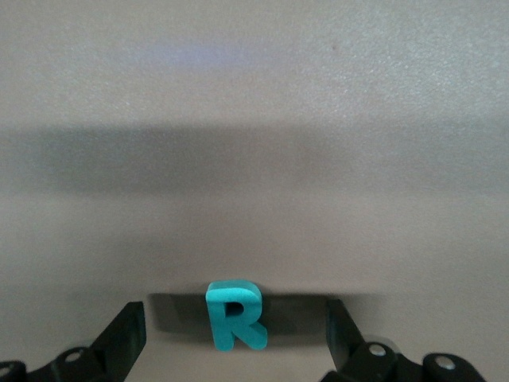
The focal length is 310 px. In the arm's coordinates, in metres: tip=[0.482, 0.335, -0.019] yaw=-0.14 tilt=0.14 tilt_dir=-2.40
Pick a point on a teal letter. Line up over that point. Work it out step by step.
Teal letter: pixel (234, 300)
Spot straight below the gripper: (235, 304)
Error right in the image: about 0.003 m
Error up in the image: about 0.016 m
Image right, in the arm's axes = (cos(yaw), sin(yaw)) = (cos(-0.14), sin(-0.14)) = (0.990, -0.140)
Image up, in the arm's axes = (-sin(yaw), cos(yaw)) = (0.140, 0.990)
Move = error right * image right + error up * image up = 0.003 * (0.990, -0.140) + 0.016 * (0.140, 0.990) = (0.005, 0.015) m
Target = tip + move = (0.482, 0.335) + (0.005, 0.015) = (0.487, 0.350) m
Length of the move = sqrt(0.005^2 + 0.015^2) = 0.016 m
Lined up before moving (within 0.02 m)? 0.016 < 0.02, so yes
